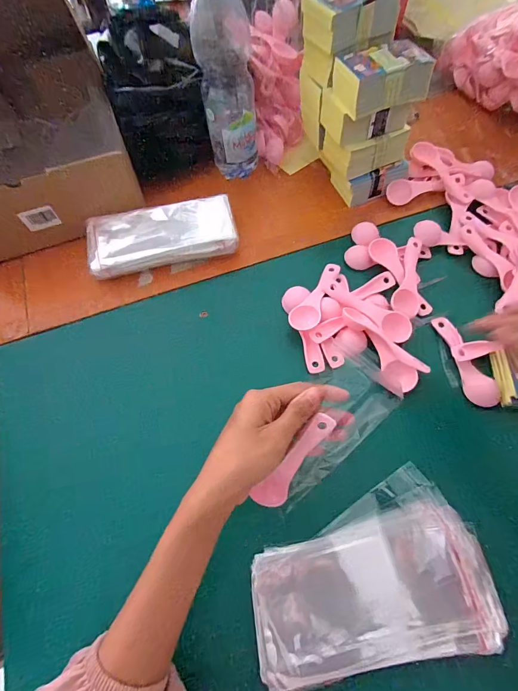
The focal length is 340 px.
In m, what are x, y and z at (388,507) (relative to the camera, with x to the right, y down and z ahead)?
(0.117, 0.147, 0.310)

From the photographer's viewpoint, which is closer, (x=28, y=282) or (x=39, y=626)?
(x=39, y=626)

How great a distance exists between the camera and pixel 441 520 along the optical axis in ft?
0.965

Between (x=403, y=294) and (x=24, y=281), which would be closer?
(x=403, y=294)

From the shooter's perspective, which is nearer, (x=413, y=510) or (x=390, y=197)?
(x=413, y=510)

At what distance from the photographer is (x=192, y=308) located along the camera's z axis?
1.564 feet

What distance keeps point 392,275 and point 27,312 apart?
1.537ft

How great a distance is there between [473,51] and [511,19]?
0.053 m

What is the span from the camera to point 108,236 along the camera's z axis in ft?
1.410

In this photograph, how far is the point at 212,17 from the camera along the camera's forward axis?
1.150 feet

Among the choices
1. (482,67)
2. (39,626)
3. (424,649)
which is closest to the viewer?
(424,649)

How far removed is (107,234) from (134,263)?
55 millimetres

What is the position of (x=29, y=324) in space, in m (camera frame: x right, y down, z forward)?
(-0.292, -0.026, 0.434)

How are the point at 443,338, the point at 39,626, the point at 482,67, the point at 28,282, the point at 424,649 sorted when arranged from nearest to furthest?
the point at 424,649
the point at 39,626
the point at 443,338
the point at 28,282
the point at 482,67

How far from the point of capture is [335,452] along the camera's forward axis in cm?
29.1

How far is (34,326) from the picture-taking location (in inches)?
17.05

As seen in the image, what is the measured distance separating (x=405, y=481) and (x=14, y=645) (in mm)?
373

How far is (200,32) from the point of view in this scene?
1.183ft

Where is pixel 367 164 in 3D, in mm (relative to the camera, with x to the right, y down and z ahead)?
(143, -238, 450)

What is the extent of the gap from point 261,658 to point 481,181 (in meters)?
0.614

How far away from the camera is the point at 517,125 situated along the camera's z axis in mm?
537

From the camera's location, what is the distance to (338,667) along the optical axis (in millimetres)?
269

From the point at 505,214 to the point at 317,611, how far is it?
1.666 feet
